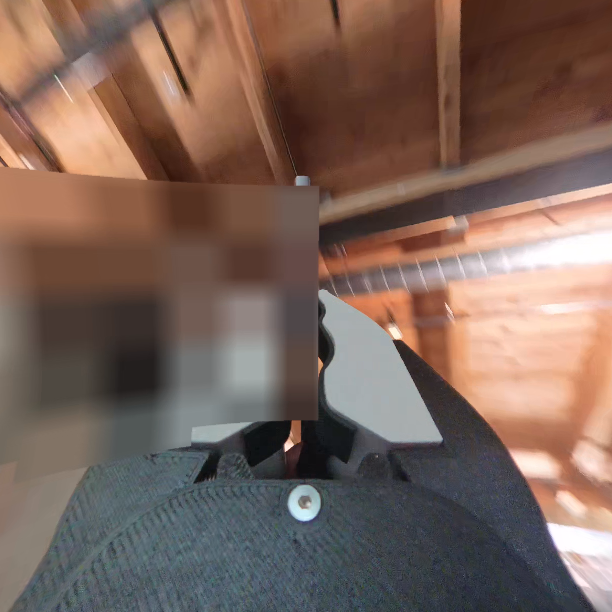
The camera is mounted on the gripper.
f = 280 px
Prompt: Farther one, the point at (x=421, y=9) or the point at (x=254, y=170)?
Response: point at (x=254, y=170)

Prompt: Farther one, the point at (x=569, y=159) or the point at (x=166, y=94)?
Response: point at (x=166, y=94)

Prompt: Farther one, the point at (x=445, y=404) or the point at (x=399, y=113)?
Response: point at (x=399, y=113)

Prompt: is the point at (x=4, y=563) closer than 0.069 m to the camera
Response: No.

